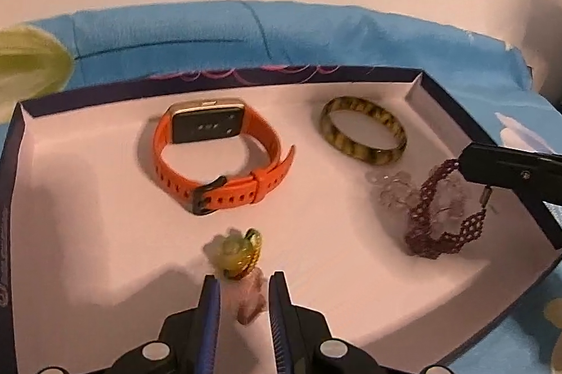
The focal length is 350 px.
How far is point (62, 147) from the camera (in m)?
0.177
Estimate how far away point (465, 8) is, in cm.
32.6
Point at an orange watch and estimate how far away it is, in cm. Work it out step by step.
Position in the image: (193, 121)
Edges: (165, 113), (265, 196)
Apparent span = √((265 − 165)² + (196 − 113)²) = 130 px
Actual span ≈ 6.7 cm
Depth = focal length × actual span ÷ apparent span = 350 × 6.7 ÷ 130 = 18.0 cm
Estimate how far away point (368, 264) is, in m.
0.158
